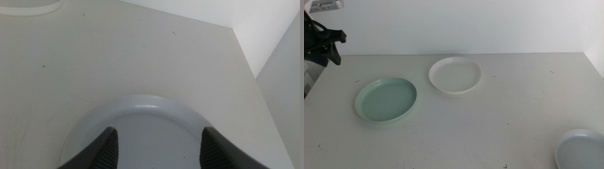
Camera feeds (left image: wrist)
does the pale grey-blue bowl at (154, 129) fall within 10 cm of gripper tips No
